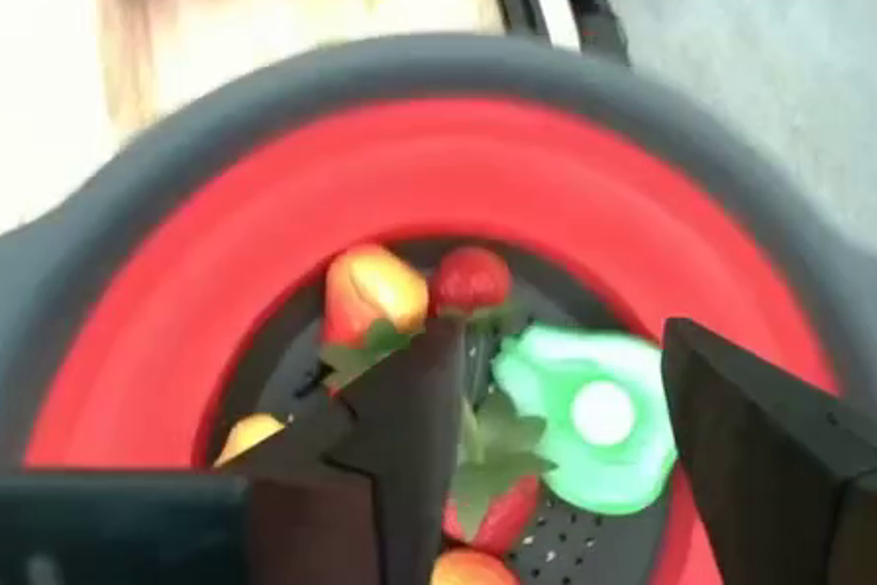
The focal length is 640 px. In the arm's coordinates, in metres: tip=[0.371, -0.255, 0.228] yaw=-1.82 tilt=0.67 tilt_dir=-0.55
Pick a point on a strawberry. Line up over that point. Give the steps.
Strawberry: pixel (469, 279)
Spot straight below the gripper: (474, 371)
Offset right in the picture ≈ -0.003 m
Offset up in the picture ≈ 0.027 m
Picture right, in the arm's axes = (cos(yaw), sin(yaw)) = (cos(-1.82), sin(-1.82)) = (-0.247, -0.969)
Picture up, in the arm's axes = (-sin(yaw), cos(yaw)) = (0.969, -0.247)
Move = offset right * picture right + offset up * picture up = -0.003 * (-0.247, -0.969) + 0.027 * (0.969, -0.247) = (0.027, -0.004) m
New position = tip + move = (0.371, -0.255) + (0.027, -0.004) = (0.398, -0.259) m
Distance to move = sqrt(0.027^2 + (-0.004)^2) = 0.027 m
Lined up before moving (within 0.02 m)? 0.027 >= 0.02, so no
